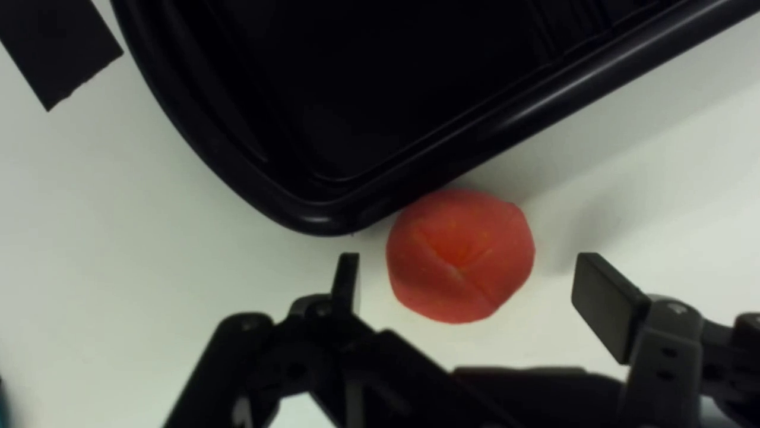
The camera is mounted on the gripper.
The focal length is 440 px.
Tell me: the orange at x=459, y=255 or the black tray at x=332, y=214, which is nearer the camera?
The orange.
Test: the orange at x=459, y=255 width greater than 0.07 m? (yes/no)
No.
Taking depth into account, what's the distance between the orange at x=459, y=255 and the black tray at x=332, y=214?
0.053 m.
